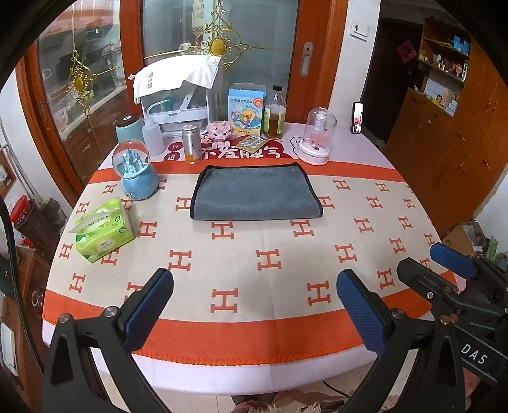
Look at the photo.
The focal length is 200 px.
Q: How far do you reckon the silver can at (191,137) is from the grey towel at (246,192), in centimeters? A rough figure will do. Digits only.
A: 22
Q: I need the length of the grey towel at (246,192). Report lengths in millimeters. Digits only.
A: 296
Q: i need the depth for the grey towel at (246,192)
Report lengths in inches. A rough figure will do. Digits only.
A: 18
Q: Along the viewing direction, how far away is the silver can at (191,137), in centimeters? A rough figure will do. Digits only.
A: 49
